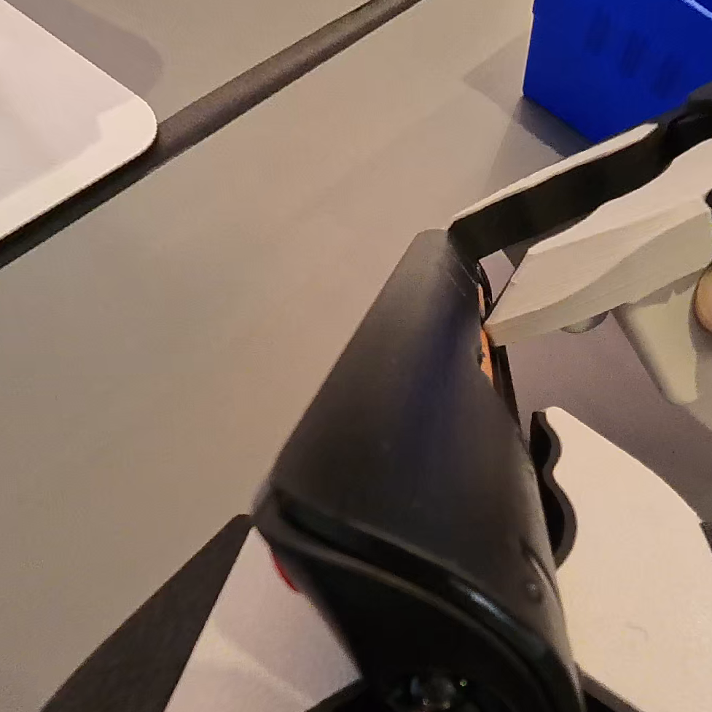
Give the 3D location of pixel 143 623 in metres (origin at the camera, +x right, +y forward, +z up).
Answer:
(-0.026, 0.078, -0.035)

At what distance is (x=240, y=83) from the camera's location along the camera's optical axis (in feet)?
1.327

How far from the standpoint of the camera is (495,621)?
43 mm

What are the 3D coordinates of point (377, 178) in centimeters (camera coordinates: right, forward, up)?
(2.0, 36.6, 9.8)

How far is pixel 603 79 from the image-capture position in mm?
351

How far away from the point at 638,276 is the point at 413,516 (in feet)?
0.346

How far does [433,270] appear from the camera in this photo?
0.470ft

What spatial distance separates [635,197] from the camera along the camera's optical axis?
13.9 centimetres

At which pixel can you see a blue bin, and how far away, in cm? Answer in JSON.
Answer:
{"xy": [656, 4], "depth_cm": 30.1}

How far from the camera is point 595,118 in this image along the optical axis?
37.3cm

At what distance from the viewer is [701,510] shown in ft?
0.835

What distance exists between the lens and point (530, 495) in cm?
7.1

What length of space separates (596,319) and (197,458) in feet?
0.594
